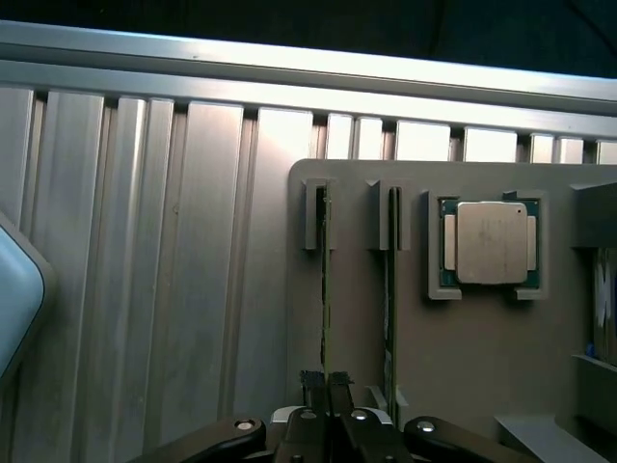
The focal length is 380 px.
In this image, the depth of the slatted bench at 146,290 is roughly 0.212 meters.
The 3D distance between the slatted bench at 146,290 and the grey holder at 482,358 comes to 0.190 meters.
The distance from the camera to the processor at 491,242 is 0.195 meters.
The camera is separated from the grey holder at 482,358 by 0.207 meters.
